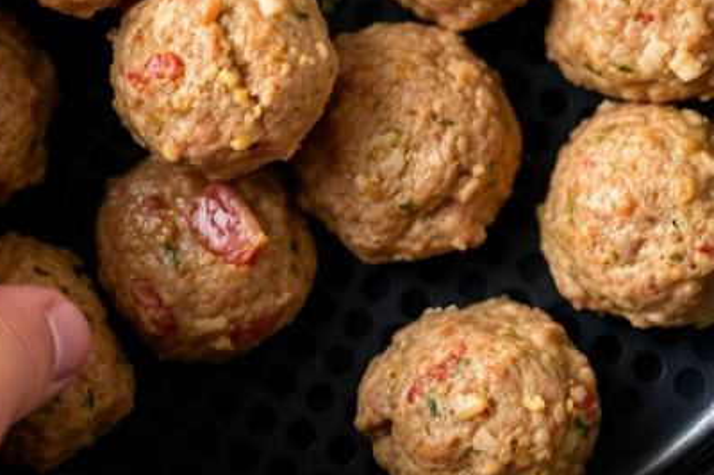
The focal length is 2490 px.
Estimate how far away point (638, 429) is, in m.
0.456
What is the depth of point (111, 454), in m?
0.454
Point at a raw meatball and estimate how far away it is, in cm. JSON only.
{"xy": [481, 413], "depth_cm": 42.4}
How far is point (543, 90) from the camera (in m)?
0.466
